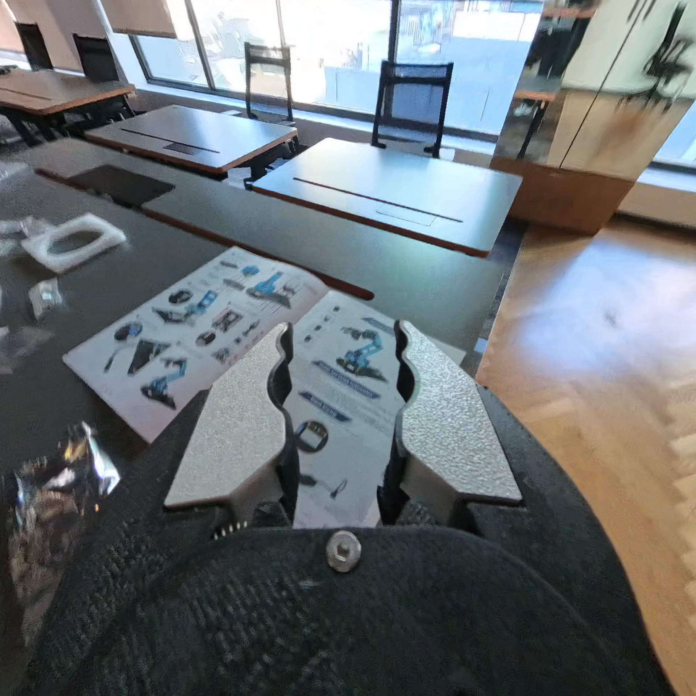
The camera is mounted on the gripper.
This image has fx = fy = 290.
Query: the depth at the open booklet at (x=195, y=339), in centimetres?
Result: Close to 37.1 cm.
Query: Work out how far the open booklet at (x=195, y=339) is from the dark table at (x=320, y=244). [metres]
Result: Around 0.261 m.
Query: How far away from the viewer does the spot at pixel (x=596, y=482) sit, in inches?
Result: 48.7 in, roughly.
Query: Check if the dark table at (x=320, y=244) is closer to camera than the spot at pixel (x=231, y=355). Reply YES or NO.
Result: NO
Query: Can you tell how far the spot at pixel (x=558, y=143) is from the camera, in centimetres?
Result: Somewhere near 205.6 cm.
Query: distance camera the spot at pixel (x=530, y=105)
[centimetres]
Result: It's roughly 200.4 cm from the lens.
